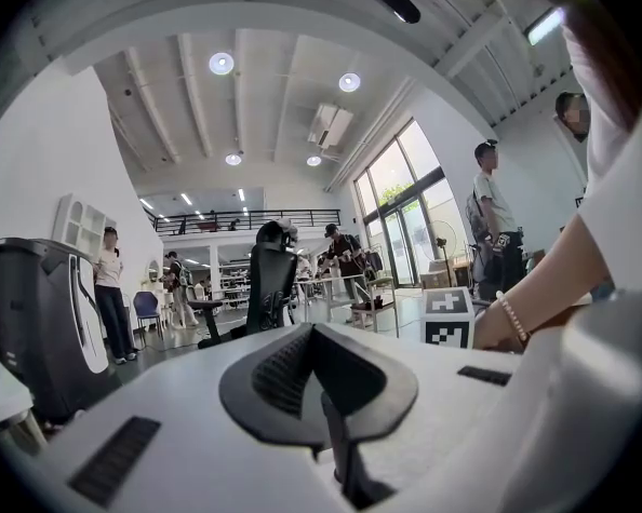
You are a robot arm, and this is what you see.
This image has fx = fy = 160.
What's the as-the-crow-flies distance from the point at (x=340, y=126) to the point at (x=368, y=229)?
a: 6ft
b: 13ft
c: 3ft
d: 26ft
b
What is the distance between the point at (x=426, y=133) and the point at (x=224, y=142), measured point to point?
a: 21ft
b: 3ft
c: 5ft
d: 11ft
a
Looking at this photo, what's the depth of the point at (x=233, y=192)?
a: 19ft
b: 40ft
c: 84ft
a
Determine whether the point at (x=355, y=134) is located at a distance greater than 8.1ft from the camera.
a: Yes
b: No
a
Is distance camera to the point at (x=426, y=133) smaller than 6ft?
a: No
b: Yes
a
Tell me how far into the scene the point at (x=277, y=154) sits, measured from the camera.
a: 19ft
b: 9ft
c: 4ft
a
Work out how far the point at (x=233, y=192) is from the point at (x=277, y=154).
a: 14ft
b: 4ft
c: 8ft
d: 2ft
c
